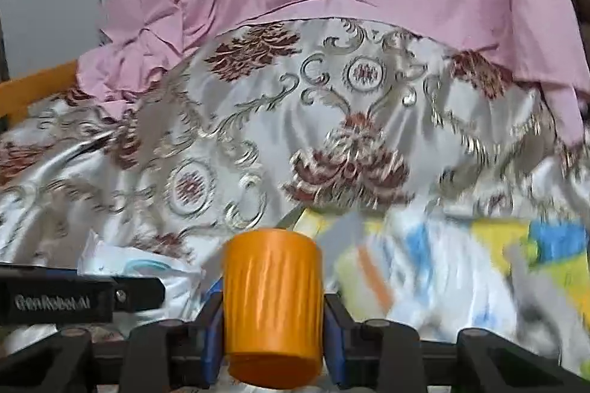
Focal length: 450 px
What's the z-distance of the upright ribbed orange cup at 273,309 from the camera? 4.6 inches.
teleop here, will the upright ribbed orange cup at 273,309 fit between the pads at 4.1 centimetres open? Yes.
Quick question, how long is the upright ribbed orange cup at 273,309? 1.9 inches.
